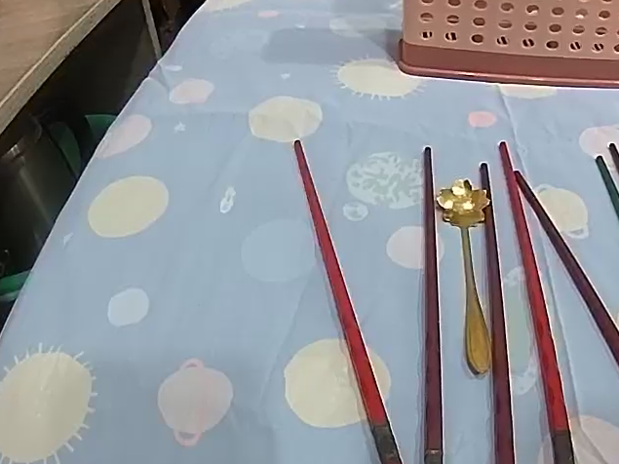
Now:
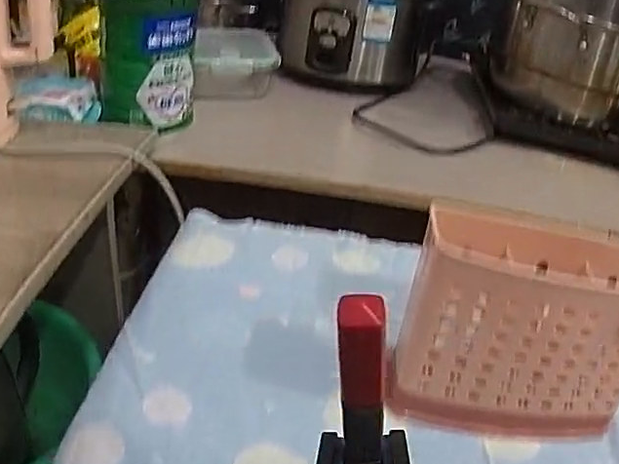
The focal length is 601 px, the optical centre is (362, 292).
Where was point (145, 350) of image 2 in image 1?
[173, 65]
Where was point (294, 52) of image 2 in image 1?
out of view
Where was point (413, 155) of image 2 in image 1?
out of view
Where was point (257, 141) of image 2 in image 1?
out of view
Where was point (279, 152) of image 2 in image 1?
out of view
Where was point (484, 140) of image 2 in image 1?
out of view
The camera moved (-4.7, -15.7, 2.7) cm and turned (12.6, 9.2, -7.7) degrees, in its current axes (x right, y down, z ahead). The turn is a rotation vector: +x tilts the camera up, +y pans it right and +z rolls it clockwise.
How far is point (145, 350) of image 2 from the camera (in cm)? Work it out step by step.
Match in image 1: (173, 65)
Lens distortion: too large to triangulate
Depth by eye ≈ 43.5 cm
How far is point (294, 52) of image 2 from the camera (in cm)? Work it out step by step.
Match in image 1: out of view, so can't triangulate
Depth by eye ≈ 89.4 cm
